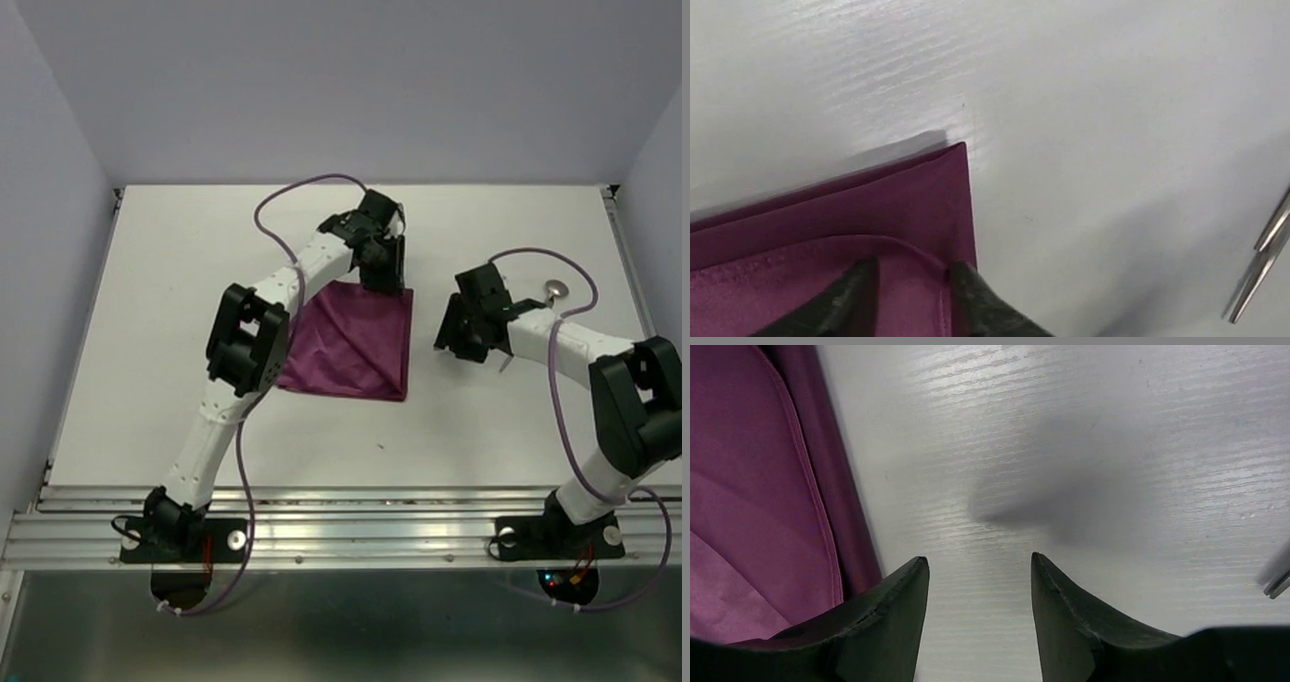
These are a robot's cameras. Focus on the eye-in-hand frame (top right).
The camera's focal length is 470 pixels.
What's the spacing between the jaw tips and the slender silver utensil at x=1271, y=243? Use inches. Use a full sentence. From the fingertips, the distance to the slender silver utensil at x=1271, y=243 comes to 9.8 in.
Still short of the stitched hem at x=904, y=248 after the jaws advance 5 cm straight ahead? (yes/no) No.
